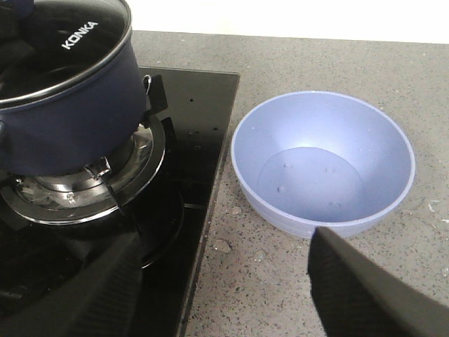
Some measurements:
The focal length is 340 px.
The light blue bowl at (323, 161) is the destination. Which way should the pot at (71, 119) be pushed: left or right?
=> right
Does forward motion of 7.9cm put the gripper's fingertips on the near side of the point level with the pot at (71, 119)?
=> yes
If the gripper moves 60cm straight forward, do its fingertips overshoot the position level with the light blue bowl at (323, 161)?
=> yes
